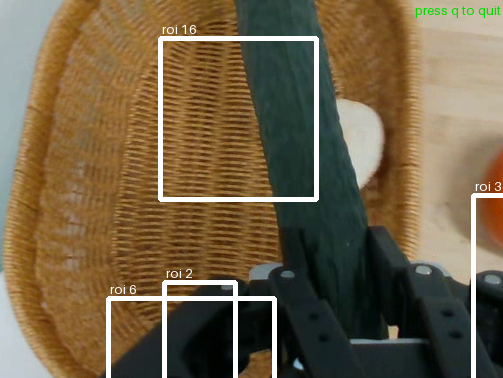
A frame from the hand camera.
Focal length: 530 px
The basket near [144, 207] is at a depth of 40.3 centimetres.
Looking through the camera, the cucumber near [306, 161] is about 18.8 centimetres away.
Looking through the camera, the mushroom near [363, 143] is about 34.8 centimetres away.
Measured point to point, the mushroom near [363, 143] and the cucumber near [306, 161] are 17.0 centimetres apart.
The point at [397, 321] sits 15.4 centimetres from the camera.
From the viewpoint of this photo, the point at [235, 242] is 38.7 centimetres away.
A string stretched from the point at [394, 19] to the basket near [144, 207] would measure 22.2 centimetres.
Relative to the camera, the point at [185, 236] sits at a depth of 39.2 centimetres.
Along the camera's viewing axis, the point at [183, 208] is 39.8 centimetres out.
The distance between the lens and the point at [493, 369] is 9.8 centimetres.
